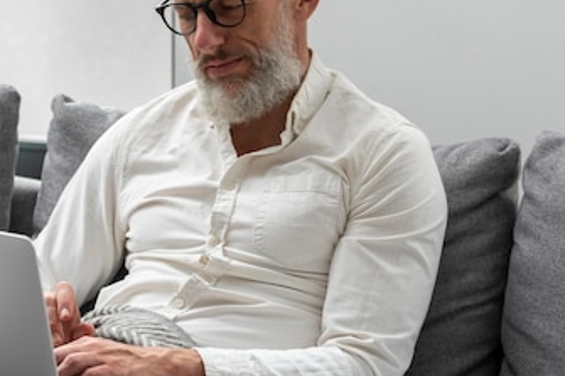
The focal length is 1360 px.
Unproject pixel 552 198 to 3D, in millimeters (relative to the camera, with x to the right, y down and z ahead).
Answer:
(405, 15, 2043)

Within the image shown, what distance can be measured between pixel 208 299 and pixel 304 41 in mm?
443

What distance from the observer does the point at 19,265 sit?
1436 mm

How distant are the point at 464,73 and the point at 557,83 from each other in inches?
7.1

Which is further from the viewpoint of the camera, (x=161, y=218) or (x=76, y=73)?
(x=76, y=73)

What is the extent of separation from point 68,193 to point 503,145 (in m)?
0.71

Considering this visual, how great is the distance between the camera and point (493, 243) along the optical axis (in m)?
2.09

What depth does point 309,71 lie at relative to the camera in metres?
2.10

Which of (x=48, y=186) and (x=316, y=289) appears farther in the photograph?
(x=48, y=186)

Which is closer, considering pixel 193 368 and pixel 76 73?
pixel 193 368

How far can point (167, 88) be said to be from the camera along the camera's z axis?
295 centimetres

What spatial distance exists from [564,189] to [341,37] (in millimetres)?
780

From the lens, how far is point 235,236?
202cm

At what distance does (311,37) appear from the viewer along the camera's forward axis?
107 inches

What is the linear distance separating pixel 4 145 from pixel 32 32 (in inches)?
30.5

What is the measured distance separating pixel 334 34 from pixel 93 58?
0.63 m

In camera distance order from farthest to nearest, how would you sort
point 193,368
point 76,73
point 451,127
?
point 76,73
point 451,127
point 193,368

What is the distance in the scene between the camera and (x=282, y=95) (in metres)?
2.08

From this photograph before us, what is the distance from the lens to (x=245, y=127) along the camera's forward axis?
6.97 ft

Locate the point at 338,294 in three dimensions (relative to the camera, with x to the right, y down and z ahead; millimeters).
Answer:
(79, 150, 1919)

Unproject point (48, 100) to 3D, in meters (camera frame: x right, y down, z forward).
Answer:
(-0.54, -0.20, 3.10)

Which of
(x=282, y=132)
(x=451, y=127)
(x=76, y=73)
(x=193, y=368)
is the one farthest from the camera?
(x=76, y=73)

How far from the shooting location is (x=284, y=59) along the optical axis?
2.07 meters
